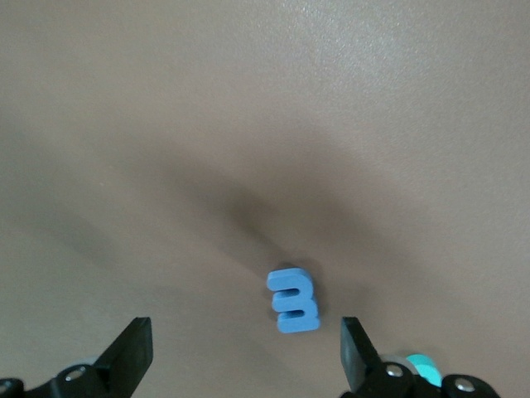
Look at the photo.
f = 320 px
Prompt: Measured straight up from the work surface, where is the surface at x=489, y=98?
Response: It's 0.0 cm up.

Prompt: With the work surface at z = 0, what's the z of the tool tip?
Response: The drop is 2.1 cm.

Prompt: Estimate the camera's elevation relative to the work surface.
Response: It's 16.0 cm up.

